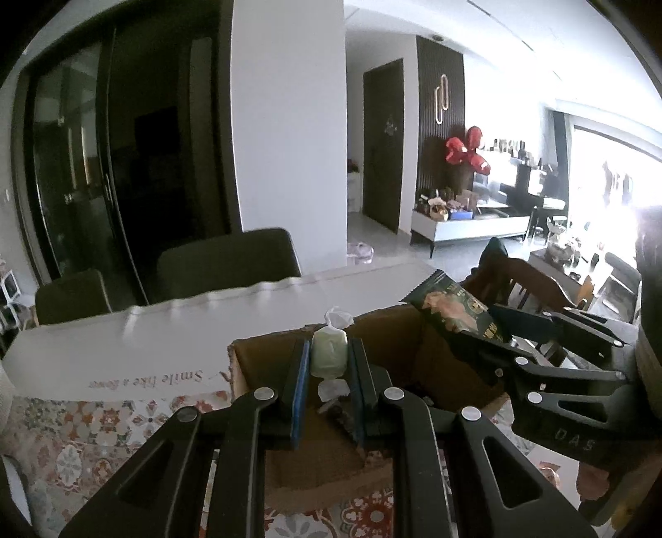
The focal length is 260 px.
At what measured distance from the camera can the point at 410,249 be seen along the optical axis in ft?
8.340

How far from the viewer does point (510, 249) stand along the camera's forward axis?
2494 millimetres

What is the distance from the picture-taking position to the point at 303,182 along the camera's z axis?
4.122 ft

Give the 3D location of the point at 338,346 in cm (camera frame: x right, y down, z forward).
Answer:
(0.5, 3.2, 12.2)

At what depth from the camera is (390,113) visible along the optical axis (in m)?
2.446

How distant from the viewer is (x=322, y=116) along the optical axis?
1108 mm

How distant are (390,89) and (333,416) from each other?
3168mm

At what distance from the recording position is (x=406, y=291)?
567 millimetres

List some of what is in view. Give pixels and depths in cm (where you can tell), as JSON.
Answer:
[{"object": "small pale green candy", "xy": [328, 356], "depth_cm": 12.1}, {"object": "tabletop", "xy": [372, 277], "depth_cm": 62.4}, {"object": "open cardboard box", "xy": [414, 352], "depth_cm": 31.8}, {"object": "dark green snack packet", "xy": [455, 310], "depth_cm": 14.4}, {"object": "patterned cloth", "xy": [83, 435]}]

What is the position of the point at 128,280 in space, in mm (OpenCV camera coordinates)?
(-1233, -2, 1225)

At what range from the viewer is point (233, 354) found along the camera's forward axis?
0.695 ft

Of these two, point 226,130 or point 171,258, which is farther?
point 226,130

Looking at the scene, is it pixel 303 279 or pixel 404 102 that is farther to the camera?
pixel 404 102

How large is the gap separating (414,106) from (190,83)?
204.2cm

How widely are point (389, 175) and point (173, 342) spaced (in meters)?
2.946

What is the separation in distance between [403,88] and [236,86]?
6.682 ft

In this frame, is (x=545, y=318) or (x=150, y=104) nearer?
(x=545, y=318)

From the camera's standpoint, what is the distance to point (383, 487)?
7.92 inches
